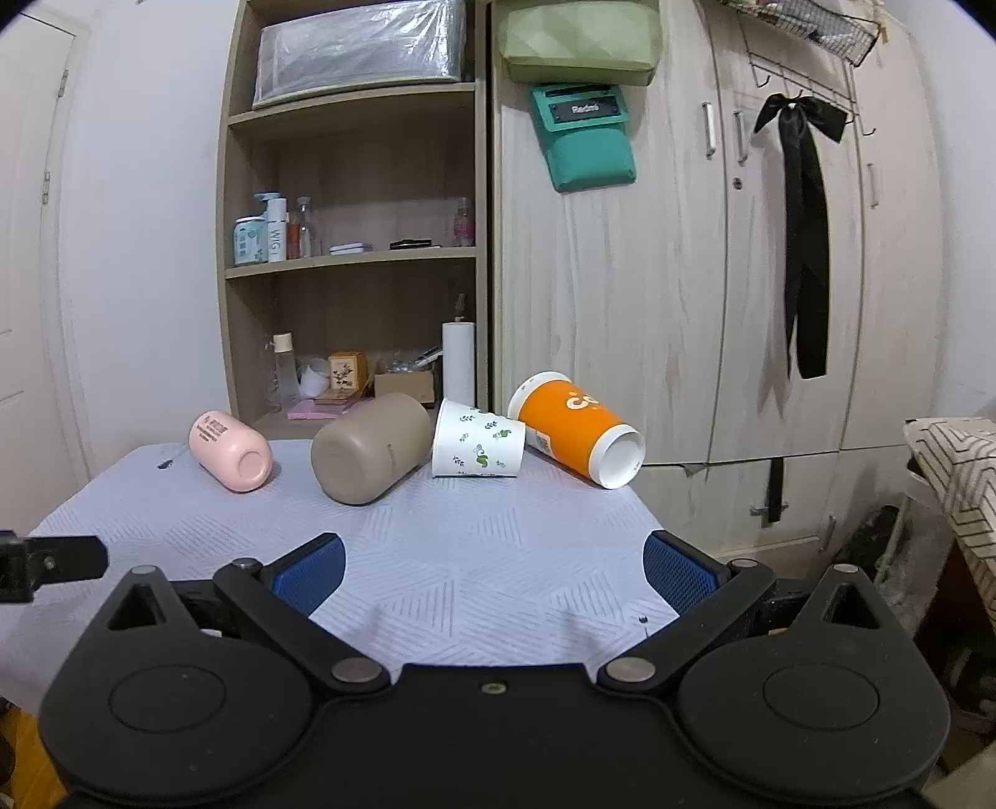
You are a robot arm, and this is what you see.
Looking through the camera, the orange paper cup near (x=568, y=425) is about 43.4 centimeters away.
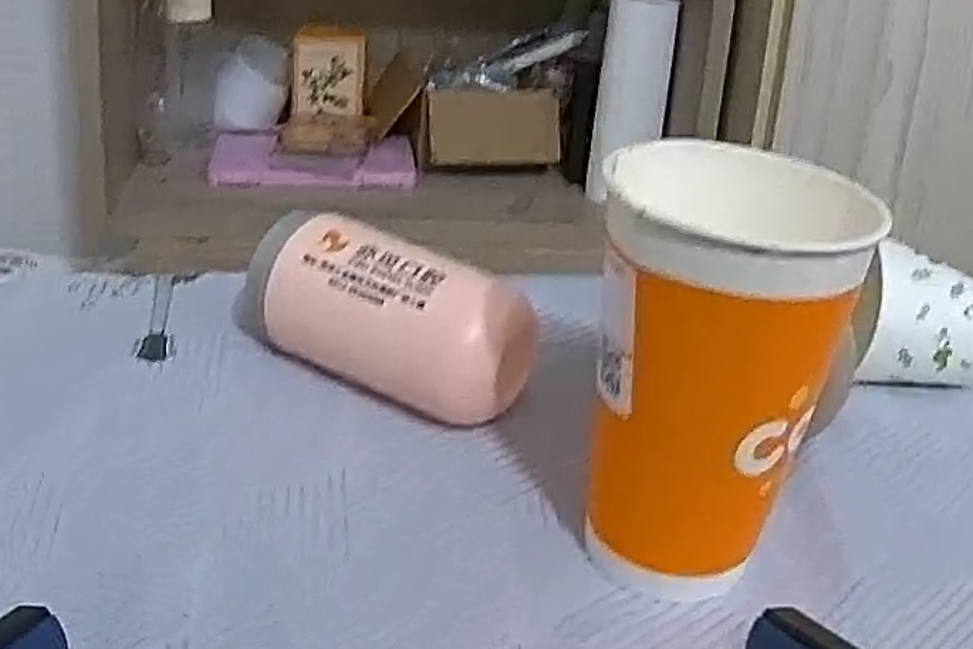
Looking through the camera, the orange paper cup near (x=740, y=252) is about 26.6 centimeters away.
